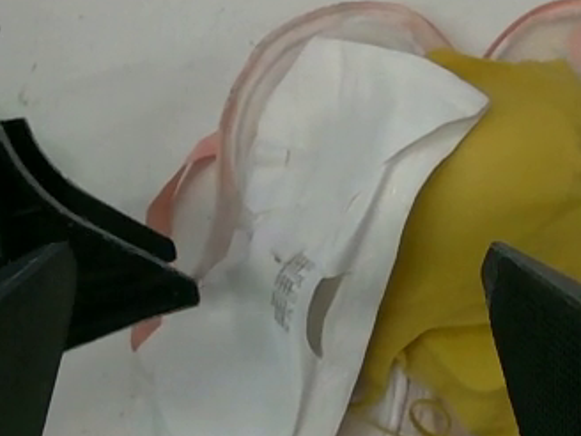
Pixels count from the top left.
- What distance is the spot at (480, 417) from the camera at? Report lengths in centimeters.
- 34.5 centimeters
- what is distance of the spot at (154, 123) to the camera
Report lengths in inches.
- 21.9 inches
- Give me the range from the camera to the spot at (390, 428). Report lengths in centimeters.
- 38.0 centimeters
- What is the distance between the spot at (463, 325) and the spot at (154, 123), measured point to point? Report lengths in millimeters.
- 311 millimeters
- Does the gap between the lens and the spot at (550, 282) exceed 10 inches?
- No
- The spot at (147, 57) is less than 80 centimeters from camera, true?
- Yes
